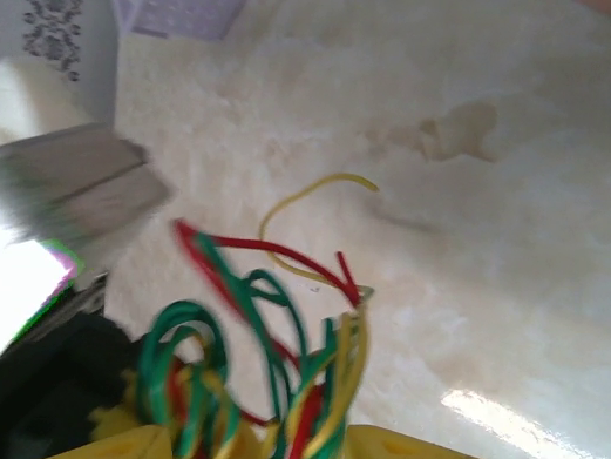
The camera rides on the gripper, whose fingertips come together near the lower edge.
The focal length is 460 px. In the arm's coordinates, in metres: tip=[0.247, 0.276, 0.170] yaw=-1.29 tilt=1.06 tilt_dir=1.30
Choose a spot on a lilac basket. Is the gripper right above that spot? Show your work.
Lilac basket: pixel (197, 12)
Going straight down, the gripper lands at: (340, 427)
Error right in the image ≈ -0.235 m
Error up in the image ≈ 0.240 m
Image right, in the arm's axes = (cos(yaw), sin(yaw)) = (cos(-1.29), sin(-1.29)) = (0.277, -0.961)
Image up, in the arm's axes = (-sin(yaw), cos(yaw)) = (0.961, 0.277)
Move = error right × image right + error up × image up = -0.235 × (0.277, -0.961) + 0.240 × (0.961, 0.277) = (0.166, 0.292) m
New position = tip + move = (0.247, 0.276) + (0.166, 0.292) = (0.413, 0.568) m
Length of the move = √(0.166² + 0.292²) = 0.336 m
Lined up (within 0.02 m)? 0.336 ≥ 0.02, so no
